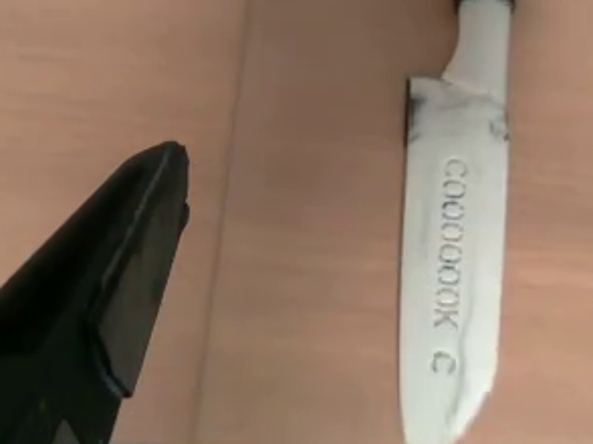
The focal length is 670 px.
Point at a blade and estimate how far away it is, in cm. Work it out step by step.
Position in the image: (458, 126)
Endpoints: (408, 151), (507, 156)
Span in the image = √((507 − 408)² + (156 − 151)²) = 99 px
True span ≈ 4.5 cm
Depth = focal length × true span / span in the image = 670 × 4.5 / 99 = 30.5 cm
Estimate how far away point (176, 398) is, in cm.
28.7
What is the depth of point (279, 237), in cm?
30.3
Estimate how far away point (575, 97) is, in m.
0.322
